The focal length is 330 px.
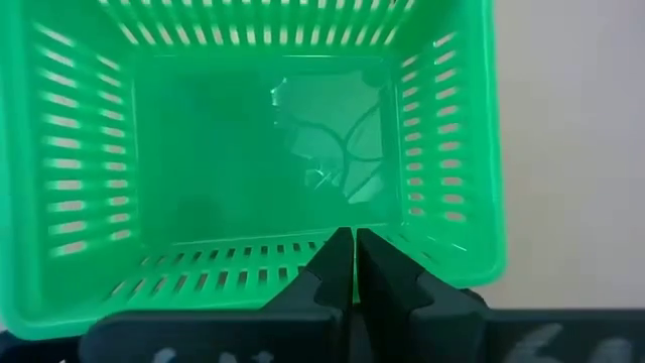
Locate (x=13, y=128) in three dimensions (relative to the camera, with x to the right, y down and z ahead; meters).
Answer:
(-0.109, -0.020, 0.113)

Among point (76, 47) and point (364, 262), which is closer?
point (364, 262)

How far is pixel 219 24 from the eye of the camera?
0.171 m

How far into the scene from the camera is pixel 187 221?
197 mm

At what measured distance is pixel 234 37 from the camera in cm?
18.4

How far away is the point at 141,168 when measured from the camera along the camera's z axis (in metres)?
0.193

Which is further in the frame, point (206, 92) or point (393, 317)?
point (206, 92)

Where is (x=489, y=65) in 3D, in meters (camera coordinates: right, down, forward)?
(0.067, -0.049, 0.132)

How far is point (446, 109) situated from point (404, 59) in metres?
0.058

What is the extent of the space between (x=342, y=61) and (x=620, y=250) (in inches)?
10.21

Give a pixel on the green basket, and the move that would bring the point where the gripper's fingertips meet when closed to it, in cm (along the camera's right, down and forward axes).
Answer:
[252,131], offset (-5.5, -5.2, 9.4)

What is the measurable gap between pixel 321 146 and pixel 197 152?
0.252ft

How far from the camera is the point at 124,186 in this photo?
17.9cm

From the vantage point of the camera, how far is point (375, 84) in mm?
212

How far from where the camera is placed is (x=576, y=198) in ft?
0.807

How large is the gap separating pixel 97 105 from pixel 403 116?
6.69 inches

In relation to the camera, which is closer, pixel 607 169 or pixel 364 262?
pixel 364 262

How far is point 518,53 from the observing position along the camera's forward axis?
23.7cm
